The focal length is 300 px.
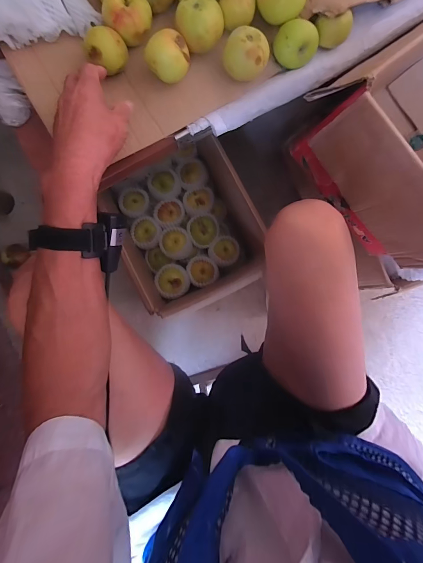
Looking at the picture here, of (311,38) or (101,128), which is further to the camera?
(311,38)

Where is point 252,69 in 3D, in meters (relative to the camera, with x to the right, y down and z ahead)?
(0.058, -0.300, 0.371)

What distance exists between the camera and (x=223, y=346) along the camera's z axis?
2.882ft

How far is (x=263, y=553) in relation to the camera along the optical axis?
254mm

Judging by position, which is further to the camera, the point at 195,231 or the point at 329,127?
the point at 195,231

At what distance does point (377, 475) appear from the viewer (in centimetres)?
31.6

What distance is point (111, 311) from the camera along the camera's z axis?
1.310 feet

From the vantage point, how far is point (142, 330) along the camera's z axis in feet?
2.614

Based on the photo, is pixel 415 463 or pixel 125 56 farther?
pixel 415 463

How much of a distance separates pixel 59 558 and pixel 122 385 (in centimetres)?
17.9

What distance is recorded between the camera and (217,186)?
744 millimetres

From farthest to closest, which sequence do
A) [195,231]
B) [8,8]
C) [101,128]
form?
1. [195,231]
2. [8,8]
3. [101,128]

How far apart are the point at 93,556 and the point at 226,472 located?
0.113 metres

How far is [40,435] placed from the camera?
28.9cm

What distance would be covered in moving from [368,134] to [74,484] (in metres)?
0.449

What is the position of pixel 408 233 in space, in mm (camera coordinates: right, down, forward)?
(266, -72, 406)

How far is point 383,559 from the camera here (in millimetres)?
186

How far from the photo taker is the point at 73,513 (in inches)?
9.68

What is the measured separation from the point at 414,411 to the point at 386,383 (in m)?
0.098

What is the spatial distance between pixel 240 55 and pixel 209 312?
620 mm

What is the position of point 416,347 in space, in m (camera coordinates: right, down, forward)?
(0.547, 0.157, 0.869)

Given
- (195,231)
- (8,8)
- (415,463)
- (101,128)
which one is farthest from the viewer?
(195,231)

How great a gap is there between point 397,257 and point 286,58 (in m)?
0.339
